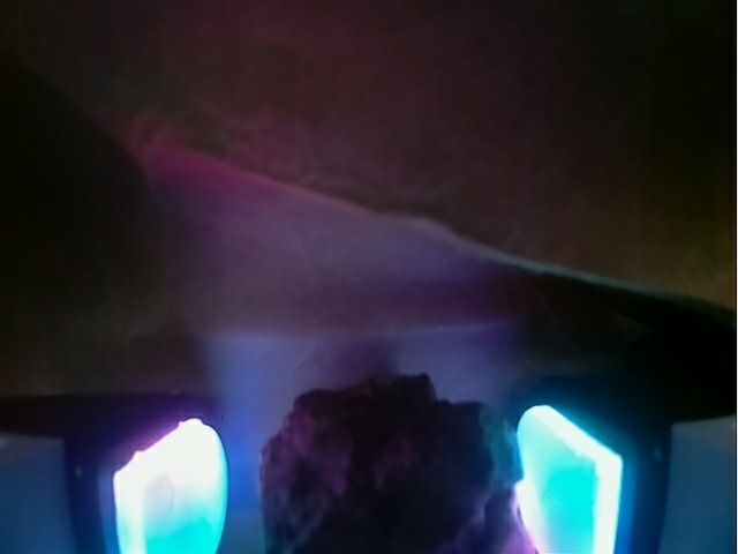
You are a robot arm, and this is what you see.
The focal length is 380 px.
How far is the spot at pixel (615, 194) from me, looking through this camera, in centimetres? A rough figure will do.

Maybe 9 cm.

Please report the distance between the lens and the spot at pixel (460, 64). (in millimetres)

It's about 90 mm away.

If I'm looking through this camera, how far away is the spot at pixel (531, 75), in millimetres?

Roughly 90 mm.

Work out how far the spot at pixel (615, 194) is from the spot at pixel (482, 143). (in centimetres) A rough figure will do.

I get 4 cm.

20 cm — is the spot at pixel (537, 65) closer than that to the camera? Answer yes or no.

yes

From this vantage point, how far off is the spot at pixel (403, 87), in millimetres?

Somewhere near 92 mm.

